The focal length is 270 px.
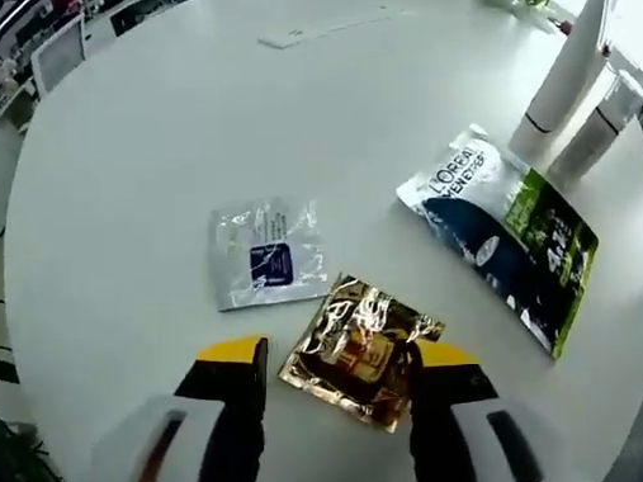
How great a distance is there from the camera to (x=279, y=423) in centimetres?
11.0

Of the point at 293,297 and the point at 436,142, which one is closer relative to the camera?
the point at 293,297

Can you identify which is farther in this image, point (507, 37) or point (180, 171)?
point (507, 37)

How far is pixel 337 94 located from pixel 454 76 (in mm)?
138

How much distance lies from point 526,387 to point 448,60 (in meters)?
0.329

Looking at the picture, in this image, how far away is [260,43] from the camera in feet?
0.829

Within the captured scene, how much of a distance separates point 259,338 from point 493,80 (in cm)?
34.1

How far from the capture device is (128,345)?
0.123 meters

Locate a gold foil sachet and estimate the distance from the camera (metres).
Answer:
[359, 349], 0.123 metres

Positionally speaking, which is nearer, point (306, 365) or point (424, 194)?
point (306, 365)

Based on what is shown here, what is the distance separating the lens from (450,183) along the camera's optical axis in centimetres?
15.8

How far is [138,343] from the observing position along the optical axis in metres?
0.125

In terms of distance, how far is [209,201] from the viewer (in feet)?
0.528

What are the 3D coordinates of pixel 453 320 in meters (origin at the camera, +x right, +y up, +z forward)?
(0.070, -0.044, 0.127)

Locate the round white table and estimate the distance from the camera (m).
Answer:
[175, 121], 0.198 m

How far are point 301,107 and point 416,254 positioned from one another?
144 millimetres

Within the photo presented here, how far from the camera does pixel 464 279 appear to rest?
135 mm

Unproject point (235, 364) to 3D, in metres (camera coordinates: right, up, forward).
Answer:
(-0.031, -0.045, 0.085)

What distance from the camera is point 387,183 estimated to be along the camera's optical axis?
0.162 metres

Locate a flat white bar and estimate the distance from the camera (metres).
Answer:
(302, 32), 0.263 metres

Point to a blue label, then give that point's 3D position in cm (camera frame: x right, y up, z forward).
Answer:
(266, 255), at (-3.0, -0.8, 14.5)
